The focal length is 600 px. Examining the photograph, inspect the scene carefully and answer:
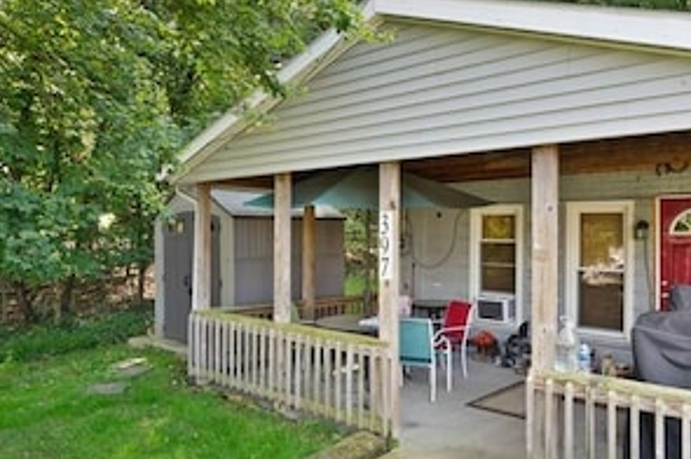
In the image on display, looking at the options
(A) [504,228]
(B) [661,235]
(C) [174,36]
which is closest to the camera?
(C) [174,36]

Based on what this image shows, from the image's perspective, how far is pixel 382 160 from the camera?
5263 millimetres

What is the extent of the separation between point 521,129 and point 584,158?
1954 mm

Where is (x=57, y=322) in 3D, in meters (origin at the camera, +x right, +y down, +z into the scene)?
(-5.19, 1.66, 11.24)

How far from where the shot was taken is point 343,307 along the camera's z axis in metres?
9.62

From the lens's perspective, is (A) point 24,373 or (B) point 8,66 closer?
(B) point 8,66

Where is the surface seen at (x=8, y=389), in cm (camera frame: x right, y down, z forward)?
(-403, 192, 750)

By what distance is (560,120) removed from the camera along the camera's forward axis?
159 inches

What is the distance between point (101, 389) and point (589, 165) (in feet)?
20.1

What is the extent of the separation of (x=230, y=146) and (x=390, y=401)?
3418mm

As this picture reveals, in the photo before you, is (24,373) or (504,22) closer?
(504,22)

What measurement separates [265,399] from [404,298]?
2.63m

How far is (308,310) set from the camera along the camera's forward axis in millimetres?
8692

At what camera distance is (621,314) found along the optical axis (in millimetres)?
7283

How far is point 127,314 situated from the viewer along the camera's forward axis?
474 inches

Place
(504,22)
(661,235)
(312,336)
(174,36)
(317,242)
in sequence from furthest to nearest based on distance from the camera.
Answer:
1. (317,242)
2. (661,235)
3. (312,336)
4. (174,36)
5. (504,22)

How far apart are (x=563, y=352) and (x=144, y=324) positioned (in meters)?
8.22

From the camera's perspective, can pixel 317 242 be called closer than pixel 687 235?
No

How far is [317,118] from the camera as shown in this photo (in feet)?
19.1

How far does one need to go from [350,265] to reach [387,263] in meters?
14.7

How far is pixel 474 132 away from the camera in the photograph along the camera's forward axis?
4563 millimetres

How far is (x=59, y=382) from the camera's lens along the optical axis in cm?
766

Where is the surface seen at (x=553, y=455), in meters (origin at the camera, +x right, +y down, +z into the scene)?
(1.46, 1.56, 4.14)
